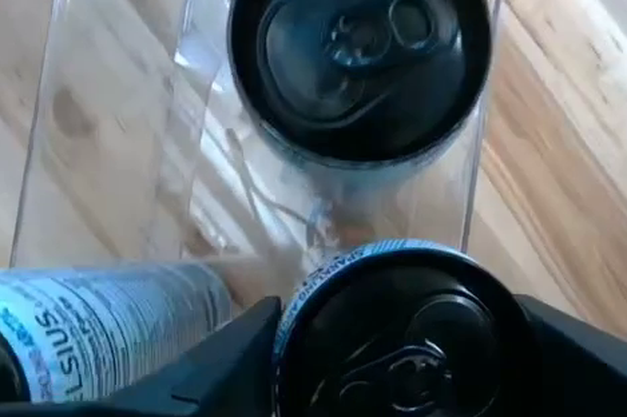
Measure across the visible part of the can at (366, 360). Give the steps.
Real size ≈ 5.4 cm
Edge pixels: (273, 360), (538, 360)
Apparent size = 538 − 273 = 265 px
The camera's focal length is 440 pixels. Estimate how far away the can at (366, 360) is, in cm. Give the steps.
Depth = focal length × real size ÷ apparent size = 440 × 5.4 ÷ 265 = 9.0 cm
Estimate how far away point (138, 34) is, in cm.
24.6
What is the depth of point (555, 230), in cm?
25.1
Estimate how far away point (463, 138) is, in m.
0.250
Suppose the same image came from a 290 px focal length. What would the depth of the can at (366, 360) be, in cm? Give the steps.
Depth = focal length × real size ÷ apparent size = 290 × 5.4 ÷ 265 = 5.9 cm
